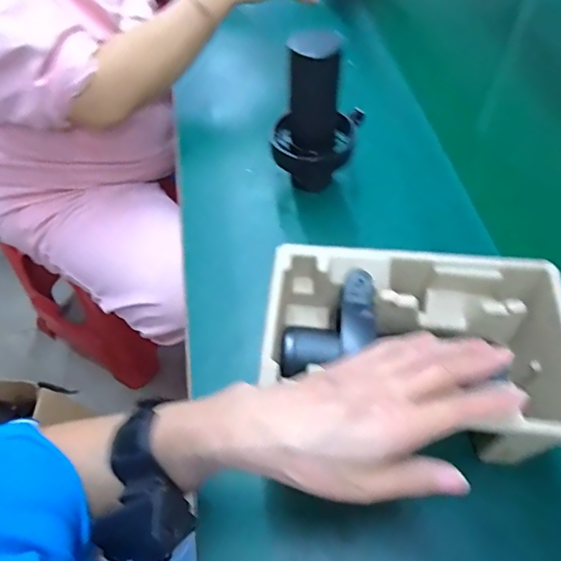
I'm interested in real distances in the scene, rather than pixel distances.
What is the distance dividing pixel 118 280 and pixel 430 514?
1.846ft

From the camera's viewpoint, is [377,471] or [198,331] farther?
[198,331]

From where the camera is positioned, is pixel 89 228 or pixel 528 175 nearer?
pixel 89 228

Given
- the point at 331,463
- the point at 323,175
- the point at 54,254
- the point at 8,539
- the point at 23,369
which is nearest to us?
the point at 8,539

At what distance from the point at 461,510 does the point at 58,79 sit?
2.074 ft

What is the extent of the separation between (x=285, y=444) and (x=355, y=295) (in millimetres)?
157

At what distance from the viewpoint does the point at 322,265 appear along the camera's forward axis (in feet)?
1.294

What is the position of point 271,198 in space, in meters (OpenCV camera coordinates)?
(-0.012, -0.102, 0.598)

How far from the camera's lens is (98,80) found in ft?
1.975

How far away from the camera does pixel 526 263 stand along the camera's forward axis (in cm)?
39.3

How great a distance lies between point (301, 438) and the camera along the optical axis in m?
0.260

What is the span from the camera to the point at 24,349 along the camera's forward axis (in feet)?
4.265

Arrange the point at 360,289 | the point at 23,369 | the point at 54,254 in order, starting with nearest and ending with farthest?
the point at 360,289 → the point at 54,254 → the point at 23,369

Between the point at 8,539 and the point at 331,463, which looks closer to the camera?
the point at 8,539

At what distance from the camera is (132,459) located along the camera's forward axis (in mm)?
292

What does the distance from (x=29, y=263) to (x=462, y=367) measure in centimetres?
120.8

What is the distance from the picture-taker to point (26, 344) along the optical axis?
1.301 m

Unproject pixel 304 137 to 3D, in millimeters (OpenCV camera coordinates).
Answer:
(27, -161, 547)

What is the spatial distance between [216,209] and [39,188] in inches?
14.17

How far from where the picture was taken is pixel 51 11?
0.580m

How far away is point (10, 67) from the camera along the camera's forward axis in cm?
55.2

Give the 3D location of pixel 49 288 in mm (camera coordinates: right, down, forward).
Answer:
(-642, 23, 1308)

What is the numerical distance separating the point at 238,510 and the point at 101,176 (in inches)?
22.68
